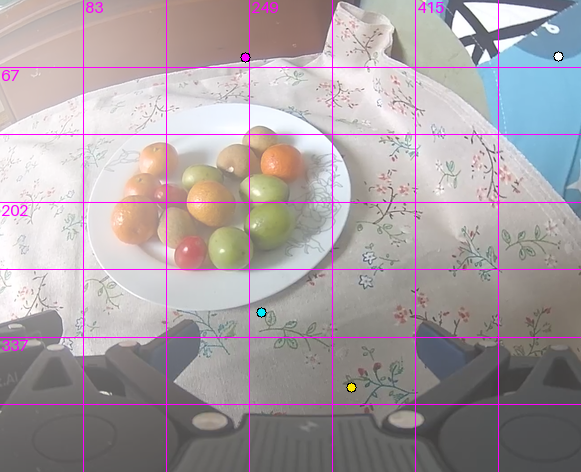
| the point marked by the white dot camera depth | 115 mm |
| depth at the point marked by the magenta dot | 350 mm |
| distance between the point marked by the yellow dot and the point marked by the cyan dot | 70 mm |
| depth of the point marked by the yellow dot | 170 mm |
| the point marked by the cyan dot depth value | 200 mm |
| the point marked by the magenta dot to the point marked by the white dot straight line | 326 mm |
